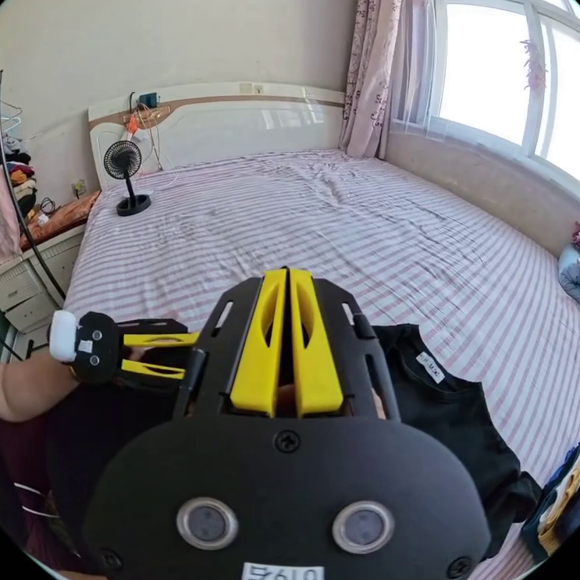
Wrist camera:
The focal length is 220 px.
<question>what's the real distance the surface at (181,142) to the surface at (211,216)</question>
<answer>around 75.6 cm</answer>
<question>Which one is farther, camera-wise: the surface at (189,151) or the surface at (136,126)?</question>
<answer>the surface at (189,151)</answer>
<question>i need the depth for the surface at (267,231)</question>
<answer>around 64.2 cm</answer>
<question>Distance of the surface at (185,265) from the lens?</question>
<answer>around 51.9 cm</answer>
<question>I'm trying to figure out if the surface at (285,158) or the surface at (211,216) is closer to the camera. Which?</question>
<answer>the surface at (211,216)</answer>
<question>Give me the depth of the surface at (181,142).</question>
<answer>around 100.0 cm</answer>
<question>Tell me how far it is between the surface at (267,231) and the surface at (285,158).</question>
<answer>around 87.0 cm</answer>
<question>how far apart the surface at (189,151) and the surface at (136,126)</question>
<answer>around 35.7 cm</answer>
